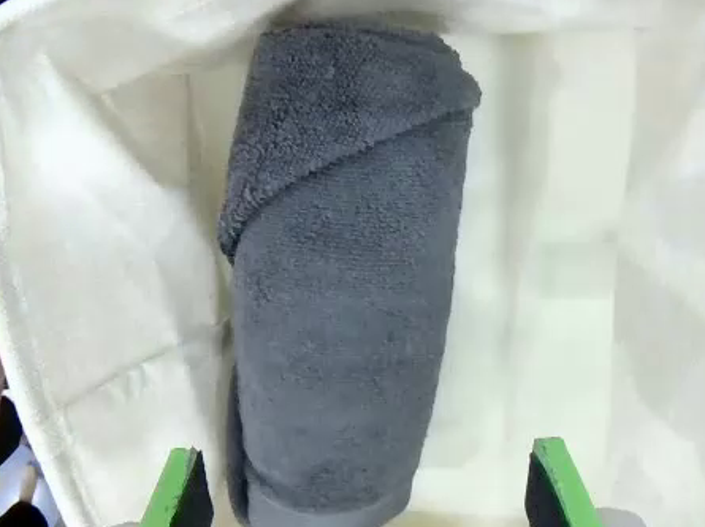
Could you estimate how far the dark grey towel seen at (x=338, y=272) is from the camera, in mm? 178
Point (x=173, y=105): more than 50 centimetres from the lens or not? no
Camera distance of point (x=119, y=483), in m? 0.20
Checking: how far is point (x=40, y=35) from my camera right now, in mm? 141
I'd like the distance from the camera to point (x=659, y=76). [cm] 18
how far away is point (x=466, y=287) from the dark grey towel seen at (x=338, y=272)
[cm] 9
